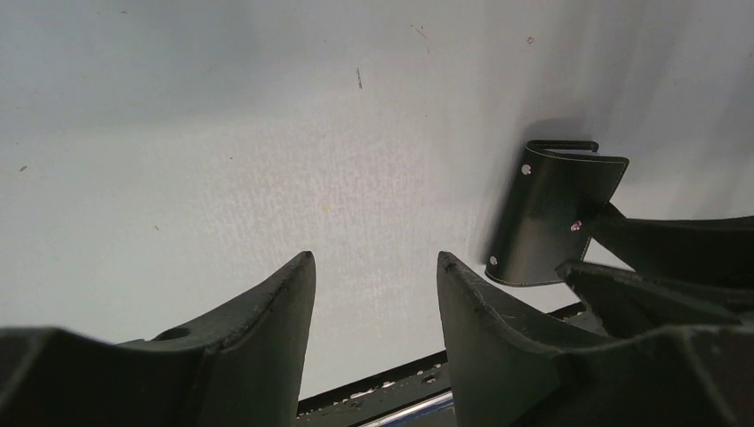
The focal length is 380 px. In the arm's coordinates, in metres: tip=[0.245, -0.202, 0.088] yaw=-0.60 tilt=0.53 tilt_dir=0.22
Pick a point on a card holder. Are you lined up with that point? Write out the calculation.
Card holder: at (566, 180)
Spot straight below the gripper: (323, 182)
Offset right in the picture ≈ 0.155 m
Offset up in the picture ≈ -0.014 m
Picture right, in the arm's axes = (cos(yaw), sin(yaw)) = (cos(-0.60), sin(-0.60)) = (0.825, -0.565)
Picture up, in the arm's axes = (-sin(yaw), cos(yaw)) = (0.565, 0.825)
Move = offset right × picture right + offset up × picture up = 0.155 × (0.825, -0.565) + (-0.014) × (0.565, 0.825) = (0.120, -0.099) m
Target = tip + move = (0.245, -0.202) + (0.120, -0.099) = (0.365, -0.301) m
Distance to move = √(0.120² + (-0.099)²) = 0.156 m
Lined up (within 0.02 m)? 0.156 ≥ 0.02, so no
